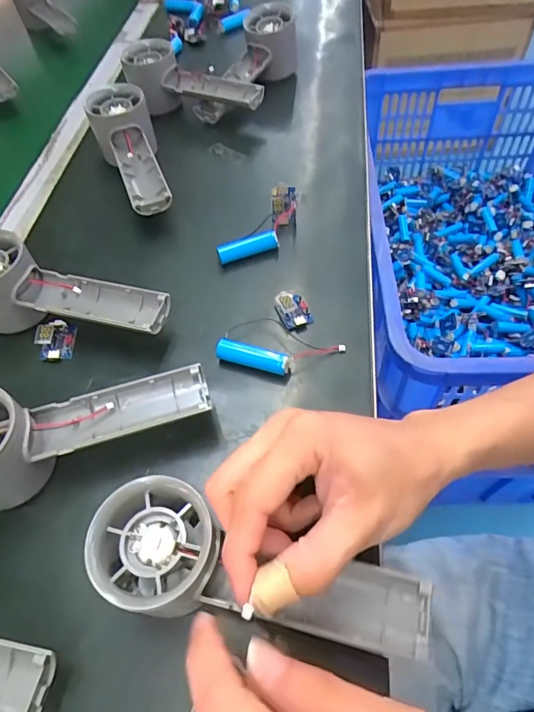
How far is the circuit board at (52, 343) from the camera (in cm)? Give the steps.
Opposite edges: (55, 319), (55, 362)
Real span ≈ 3.2 cm
Apparent span = 362 − 319 = 43 px
Focal length ≈ 460 px
Distance = focal length × real span ÷ apparent span = 460 × 3.2 ÷ 43 = 34.2 cm
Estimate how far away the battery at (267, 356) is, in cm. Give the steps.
Opposite edges: (218, 360), (301, 296)
Real span ≈ 7.4 cm
Apparent span = √((301 − 218)² + (360 − 296)²) = 105 px
Distance = focal length × real span ÷ apparent span = 460 × 7.4 ÷ 105 = 32.4 cm
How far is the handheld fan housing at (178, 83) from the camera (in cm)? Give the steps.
Opposite edges: (125, 47), (256, 108)
Real span ≈ 16.0 cm
Apparent span = √((256 − 125)² + (108 − 47)²) = 145 px
Distance = focal length × real span ÷ apparent span = 460 × 16.0 ÷ 145 = 50.8 cm
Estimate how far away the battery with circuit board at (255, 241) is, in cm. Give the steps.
Opposite edges: (295, 187), (221, 266)
Real span ≈ 8.9 cm
Apparent span = √((295 − 221)² + (266 − 187)²) = 108 px
Distance = focal length × real span ÷ apparent span = 460 × 8.9 ÷ 108 = 37.9 cm
